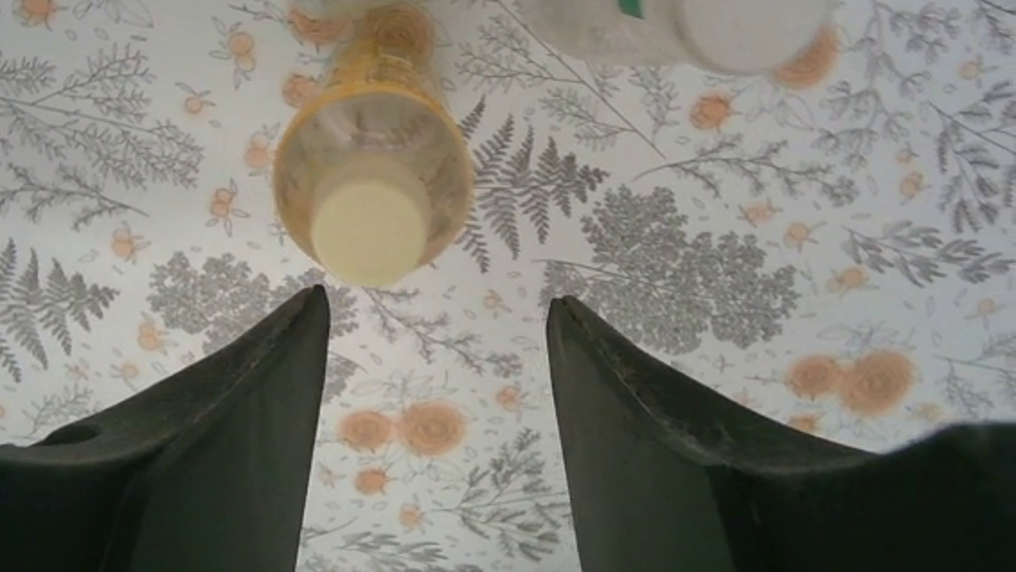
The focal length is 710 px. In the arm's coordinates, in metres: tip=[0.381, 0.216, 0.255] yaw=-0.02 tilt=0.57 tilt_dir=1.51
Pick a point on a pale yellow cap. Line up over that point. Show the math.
Pale yellow cap: pixel (371, 204)
Where the gripper would land: (435, 250)
Error right in the picture: about -0.015 m
Error up in the picture: about 0.013 m
Picture right, in the arm's axes = (cos(yaw), sin(yaw)) = (cos(-0.02), sin(-0.02)) = (1.000, -0.020)
Picture up, in the arm's axes = (-sin(yaw), cos(yaw)) = (0.020, 1.000)
Move = error right * picture right + error up * picture up = -0.015 * (1.000, -0.020) + 0.013 * (0.020, 1.000) = (-0.015, 0.013) m
Target = tip + move = (0.381, 0.216) + (-0.015, 0.013) = (0.366, 0.229) m
Distance to move = sqrt((-0.015)^2 + 0.013^2) = 0.01985 m
Lined up before moving (within 0.02 m)? 0.01985 < 0.02, so yes
